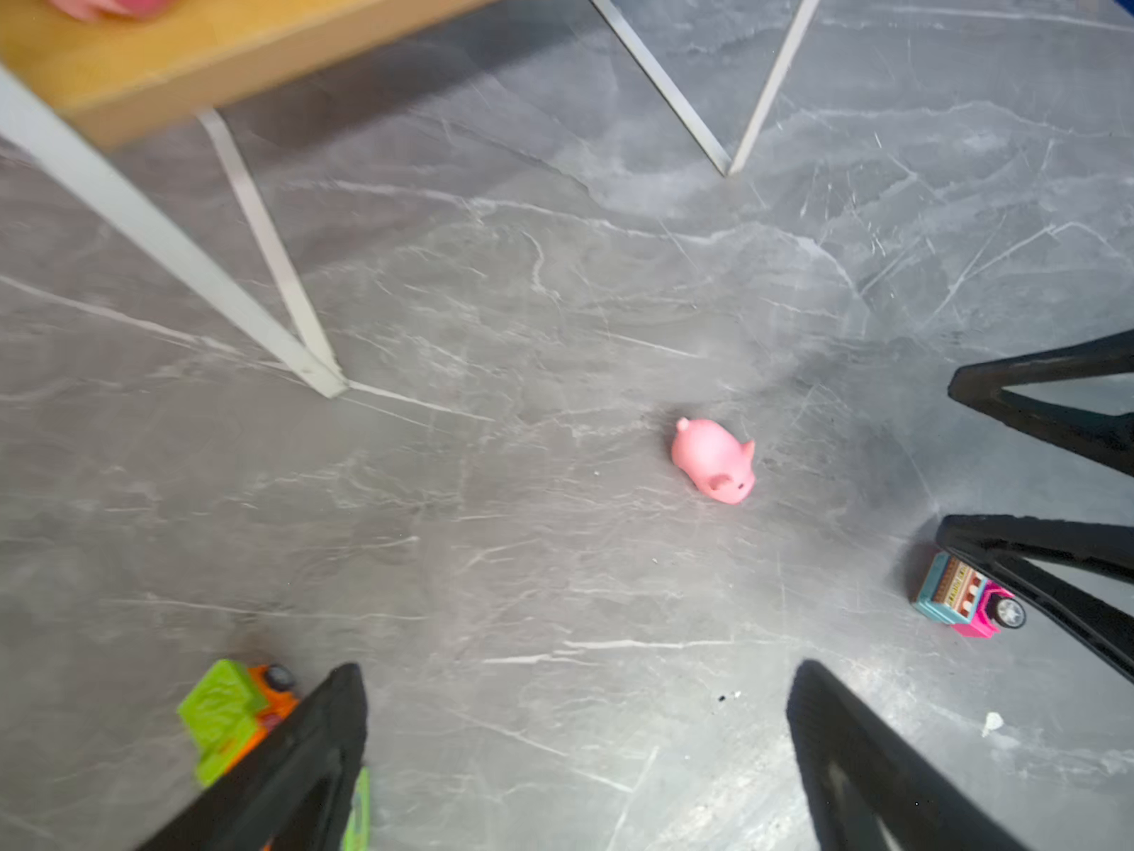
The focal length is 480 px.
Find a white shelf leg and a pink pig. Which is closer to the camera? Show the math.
White shelf leg: pixel (81, 167), depth ≈ 12.1 cm
Pink pig: pixel (709, 453), depth ≈ 24.1 cm
Comparison: 12.1 < 24.1
Closer to the camera: white shelf leg
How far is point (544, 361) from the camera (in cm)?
27.8
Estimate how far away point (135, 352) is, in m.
0.268
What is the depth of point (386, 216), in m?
0.301
